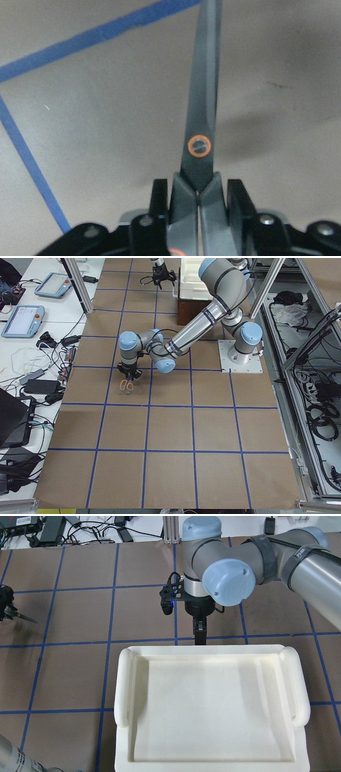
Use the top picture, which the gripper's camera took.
Q: Find the distance between the scissors at pixel (x=199, y=124) and the camera. Report lengths in cm.
A: Its depth is about 14.1 cm.
Q: camera to the surface at (x=114, y=48) distance pls
Report lengths in cm.
A: I'd say 19.5 cm.
Q: How much is the distance from the surface at (x=114, y=48) to the scissors at pixel (x=199, y=124)? Report lengths in cm.
A: Close to 8.8 cm.
Q: Depth of the surface at (x=92, y=73) from the viewer? Report lengths in cm.
A: Close to 20.2 cm.
